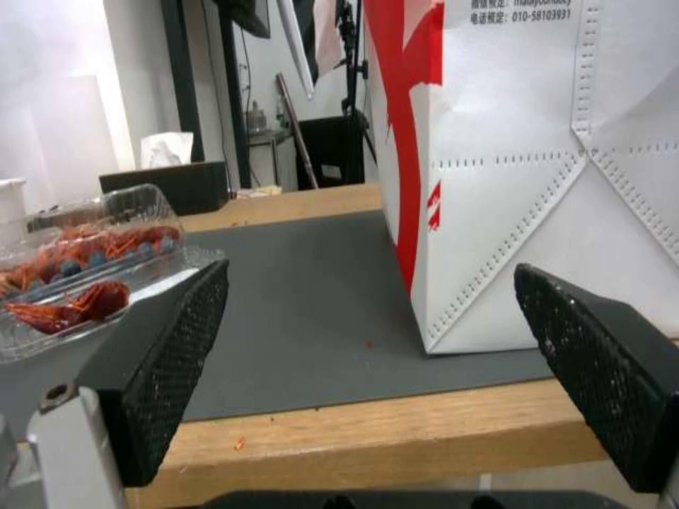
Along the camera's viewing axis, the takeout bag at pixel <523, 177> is 0.198 m out.
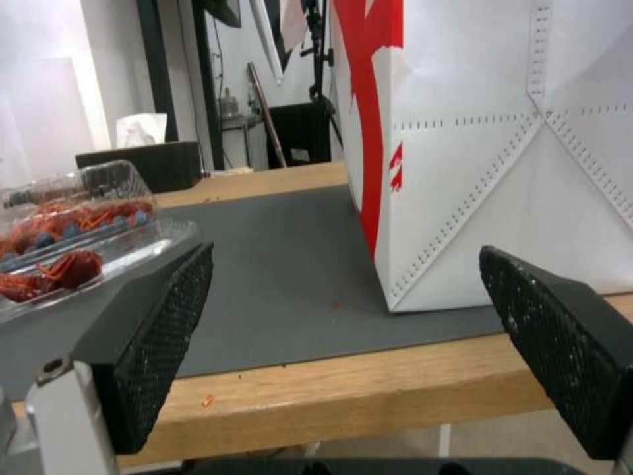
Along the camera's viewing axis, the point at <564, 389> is 0.080 m out.
